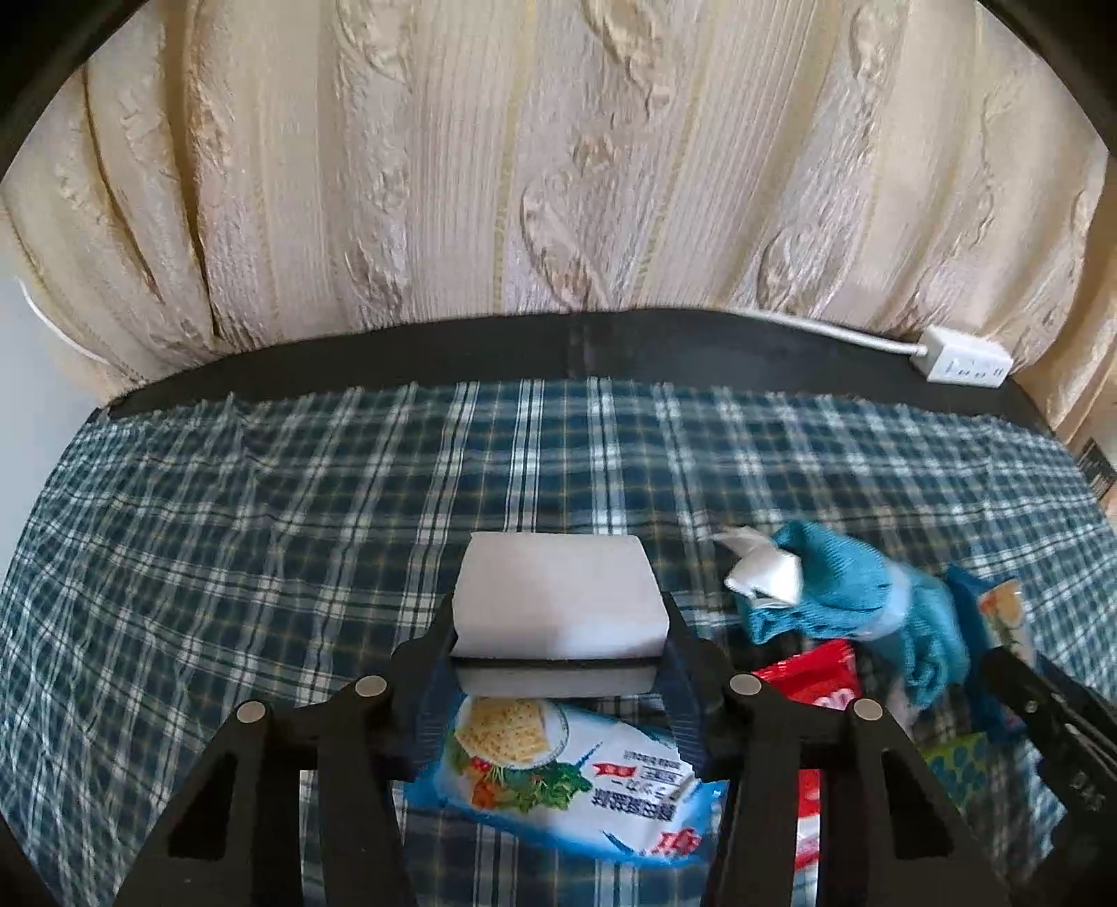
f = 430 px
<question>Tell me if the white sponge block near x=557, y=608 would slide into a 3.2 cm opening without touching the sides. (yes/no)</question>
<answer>no</answer>
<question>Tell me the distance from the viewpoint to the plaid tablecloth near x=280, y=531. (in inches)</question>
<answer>7 in</answer>
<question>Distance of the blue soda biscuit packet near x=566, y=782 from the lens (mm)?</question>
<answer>100 mm</answer>
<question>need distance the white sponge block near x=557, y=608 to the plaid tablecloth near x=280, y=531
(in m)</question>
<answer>0.16 m</answer>
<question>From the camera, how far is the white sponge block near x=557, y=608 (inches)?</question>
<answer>4 in</answer>
